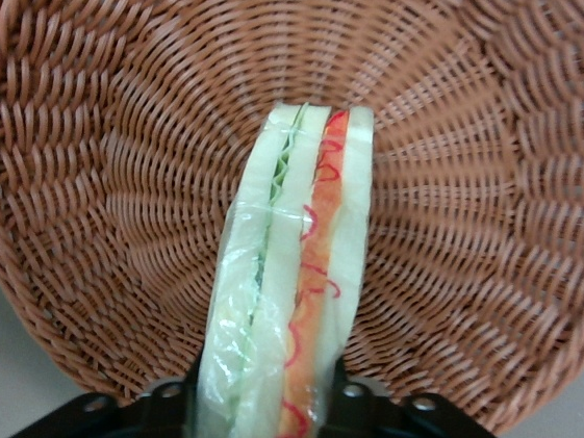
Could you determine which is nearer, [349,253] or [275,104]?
[349,253]

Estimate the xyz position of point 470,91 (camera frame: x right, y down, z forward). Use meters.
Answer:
(0.083, -0.059, 0.185)

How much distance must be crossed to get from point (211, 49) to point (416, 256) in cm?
14.7

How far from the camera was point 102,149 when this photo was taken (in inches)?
8.85

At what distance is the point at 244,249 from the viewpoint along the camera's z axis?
135mm

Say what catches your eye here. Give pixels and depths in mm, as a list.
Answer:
- basket (125, 181): 223 mm
- sandwich (293, 285): 131 mm

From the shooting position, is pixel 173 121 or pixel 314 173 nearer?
pixel 314 173

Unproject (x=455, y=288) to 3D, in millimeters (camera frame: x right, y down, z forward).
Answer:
(86, 37, 207)

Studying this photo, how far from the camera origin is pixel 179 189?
0.718 feet

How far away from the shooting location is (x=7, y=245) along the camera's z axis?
7.66 inches

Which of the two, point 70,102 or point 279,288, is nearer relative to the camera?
point 279,288

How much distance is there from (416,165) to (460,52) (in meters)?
0.054

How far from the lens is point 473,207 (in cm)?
19.6

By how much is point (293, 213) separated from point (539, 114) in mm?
122

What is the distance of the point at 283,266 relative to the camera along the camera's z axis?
0.435 feet

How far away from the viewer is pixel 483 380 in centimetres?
18.7

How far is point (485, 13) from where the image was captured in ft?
0.557

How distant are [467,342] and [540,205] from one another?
7.6cm
